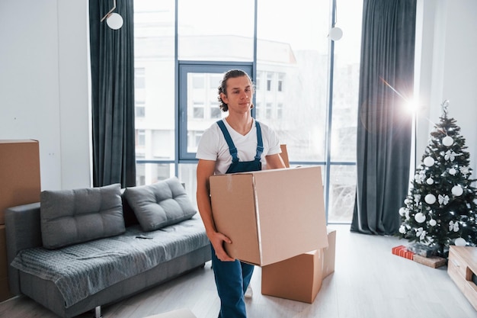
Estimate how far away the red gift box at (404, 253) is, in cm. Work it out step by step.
Endpoints: (392, 248), (413, 255)
Real span ≈ 23.6 cm
Span in pixels = √((413 - 392)² + (255 - 248)²) = 22 px
Focal length ≈ 390 px
Depth = focal length × real span / span in pixels = 390 × 23.6 / 22 = 418.4 cm
